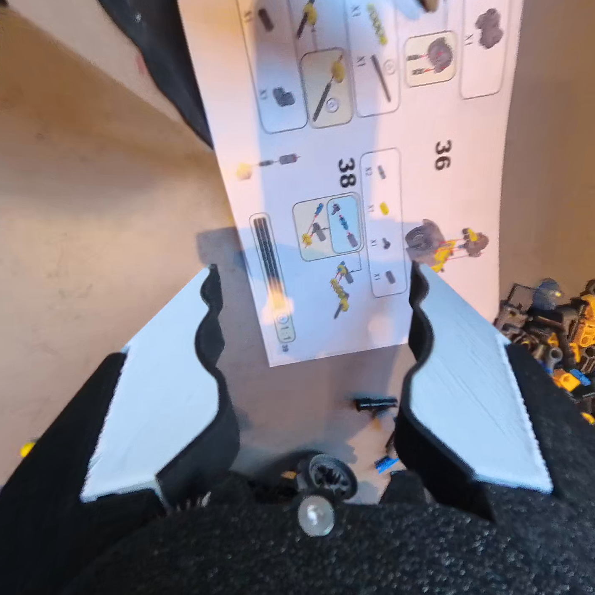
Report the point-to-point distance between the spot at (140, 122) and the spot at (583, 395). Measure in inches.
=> Around 10.8 inches
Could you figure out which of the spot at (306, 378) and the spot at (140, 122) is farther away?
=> The spot at (306, 378)
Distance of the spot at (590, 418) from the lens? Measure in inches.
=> Around 7.7 inches
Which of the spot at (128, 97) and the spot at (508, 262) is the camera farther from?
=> The spot at (508, 262)
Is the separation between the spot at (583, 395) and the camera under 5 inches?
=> No
